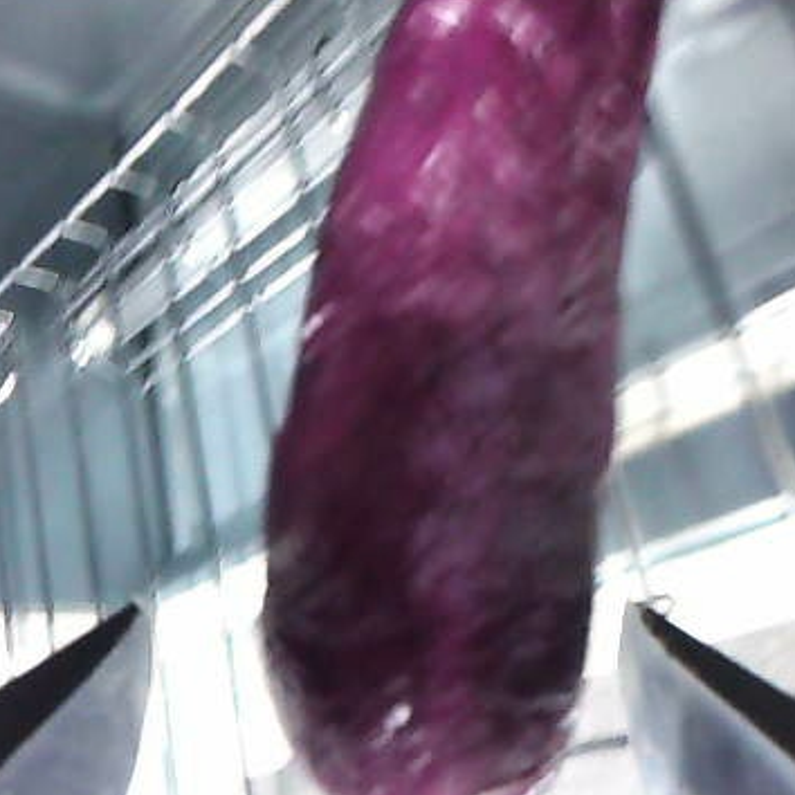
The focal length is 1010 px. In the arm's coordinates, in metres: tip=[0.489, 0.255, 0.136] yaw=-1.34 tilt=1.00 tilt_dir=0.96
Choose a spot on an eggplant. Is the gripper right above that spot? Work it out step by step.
Eggplant: at (477, 380)
Going straight down, the gripper lands at: (403, 675)
Offset right in the image ≈ 0.021 m
Offset up in the image ≈ 0.030 m
Image right, in the arm's axes = (cos(yaw), sin(yaw)) = (cos(-1.34), sin(-1.34)) = (0.229, -0.973)
Image up, in the arm's axes = (-sin(yaw), cos(yaw)) = (0.973, 0.229)
Move = offset right * image right + offset up * image up = 0.021 * (0.229, -0.973) + 0.030 * (0.973, 0.229) = (0.034, -0.014) m
Target = tip + move = (0.489, 0.255) + (0.034, -0.014) = (0.523, 0.241) m
Distance to move = sqrt(0.034^2 + (-0.014)^2) = 0.037 m
Lined up (within 0.02 m)? 0.037 >= 0.02, so no
